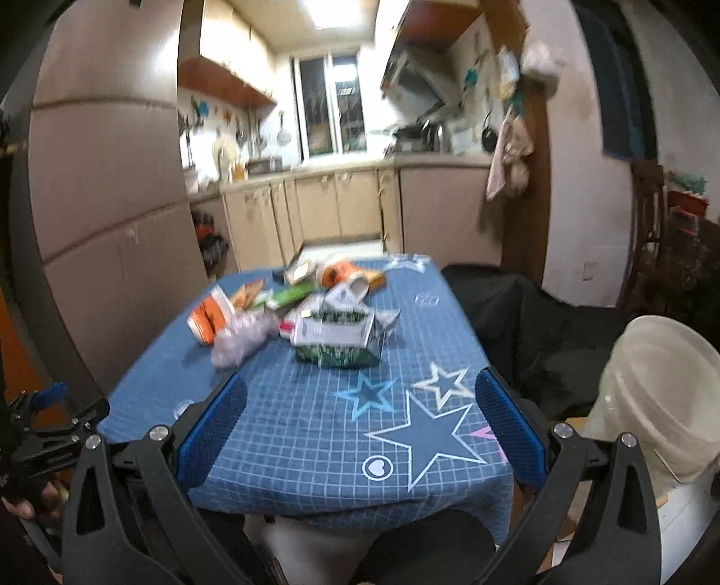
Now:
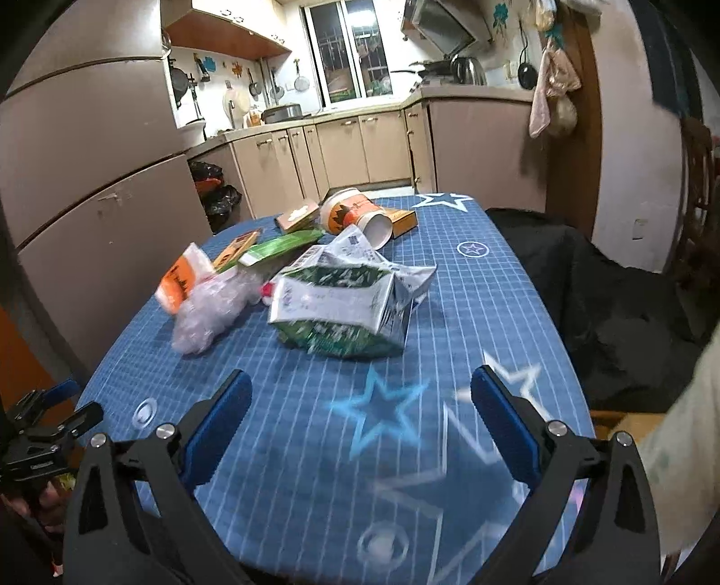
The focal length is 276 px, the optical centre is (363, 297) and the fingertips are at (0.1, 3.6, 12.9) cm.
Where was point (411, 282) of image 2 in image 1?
[383, 321]
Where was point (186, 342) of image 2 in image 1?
[226, 360]
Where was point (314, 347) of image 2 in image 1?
[322, 361]
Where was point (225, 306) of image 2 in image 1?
[256, 335]
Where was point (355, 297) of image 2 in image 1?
[349, 330]
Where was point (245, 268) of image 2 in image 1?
[269, 310]
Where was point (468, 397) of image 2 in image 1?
[420, 385]
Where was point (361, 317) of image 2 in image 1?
[353, 341]
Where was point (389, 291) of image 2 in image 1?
[371, 325]
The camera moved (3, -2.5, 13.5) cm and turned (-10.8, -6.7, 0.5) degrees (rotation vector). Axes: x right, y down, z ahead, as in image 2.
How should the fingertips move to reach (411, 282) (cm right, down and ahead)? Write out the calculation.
In image 1: (383, 321)
Lens distortion: too large to triangulate
Depth: about 23.3 cm
Right of the camera = (x - centre x) * depth / focal length = (411 - 363) * 23.3 / 276 = 4.1 cm
Down from the camera = (y - centre y) * depth / focal length = (282 - 297) * 23.3 / 276 = -1.3 cm
From the fingertips = (right, down, depth) - fingertips = (4.1, -1.3, 23.3) - (0.1, 3.6, 12.9) = (4.0, -4.9, 10.4) cm
Between the fingers? no
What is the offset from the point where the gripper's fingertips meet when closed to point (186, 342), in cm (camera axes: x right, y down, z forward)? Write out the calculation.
In image 1: (226, 360)
Lens distortion: too large to triangulate
Depth: about 23.6 cm
Right of the camera: about -17.9 cm
Down from the camera: about 4.6 cm
From the fingertips = (right, down, depth) - fingertips = (-17.9, 4.6, 23.6) - (0.1, 3.6, 12.9) = (-18.0, 1.0, 10.7) cm
Between the fingers? no
